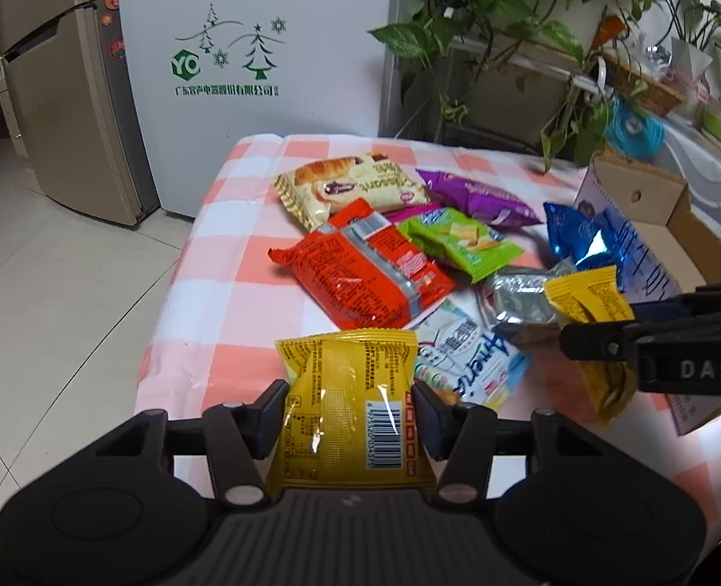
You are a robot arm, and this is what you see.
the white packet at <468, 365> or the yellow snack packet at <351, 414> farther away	The white packet
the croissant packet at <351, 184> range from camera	11.6 inches
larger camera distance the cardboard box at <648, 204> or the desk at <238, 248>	The cardboard box
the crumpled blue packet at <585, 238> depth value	10.2 inches
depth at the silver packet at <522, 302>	9.0 inches
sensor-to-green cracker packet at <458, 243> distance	10.0 inches
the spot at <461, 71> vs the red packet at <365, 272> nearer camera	The red packet at <365, 272>
